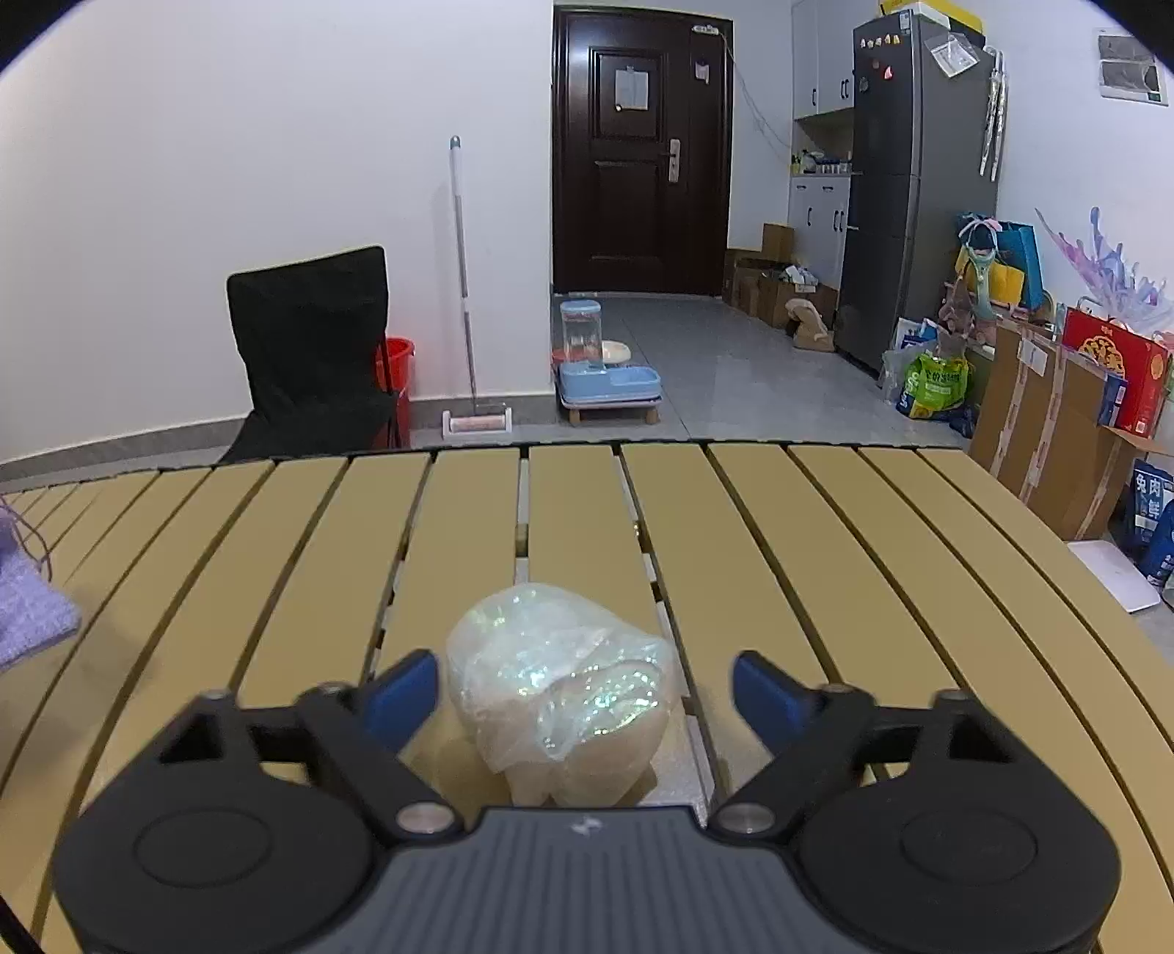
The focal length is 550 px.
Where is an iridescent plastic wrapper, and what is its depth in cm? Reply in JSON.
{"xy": [564, 697], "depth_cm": 11.6}
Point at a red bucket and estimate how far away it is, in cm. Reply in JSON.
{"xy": [401, 349], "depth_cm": 133.9}
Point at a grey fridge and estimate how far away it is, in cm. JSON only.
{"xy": [919, 124], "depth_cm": 145.2}
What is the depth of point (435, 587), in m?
0.235
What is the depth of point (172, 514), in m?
0.286
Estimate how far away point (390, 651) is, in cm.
20.2
